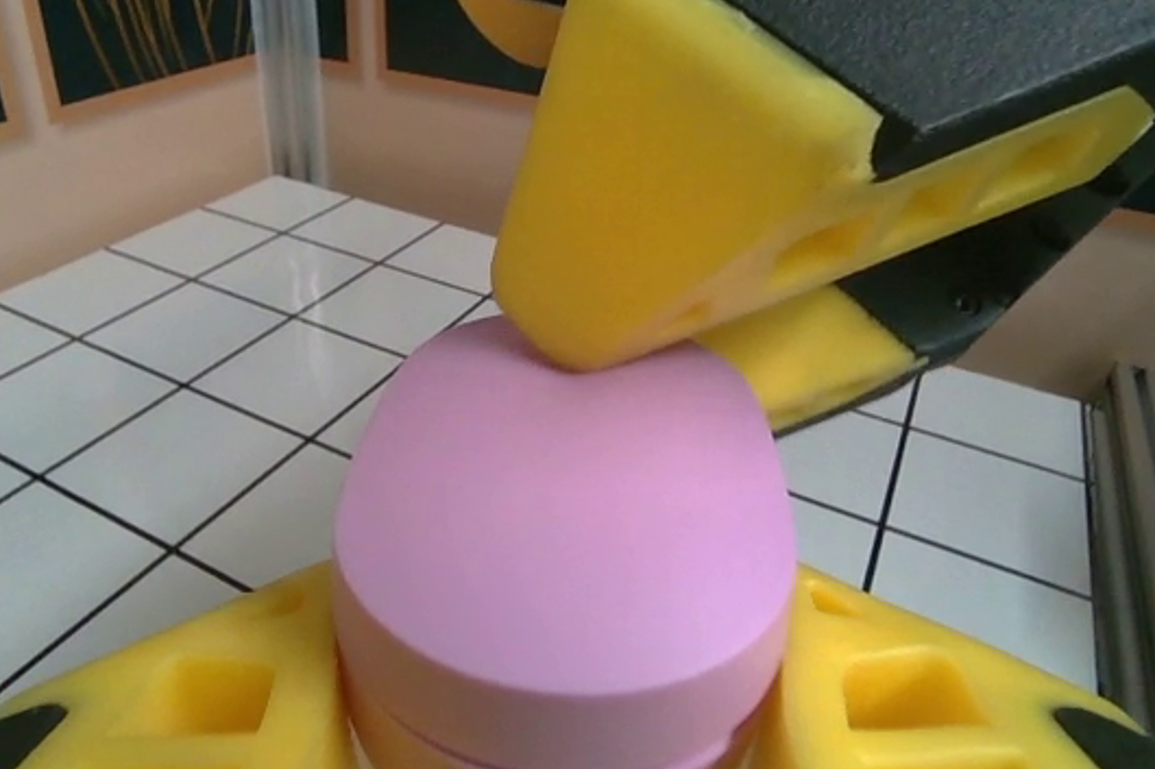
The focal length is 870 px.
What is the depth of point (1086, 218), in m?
0.13
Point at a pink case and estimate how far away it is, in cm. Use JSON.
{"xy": [565, 545], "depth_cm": 6.7}
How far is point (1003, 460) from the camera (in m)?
0.51
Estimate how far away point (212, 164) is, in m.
0.79
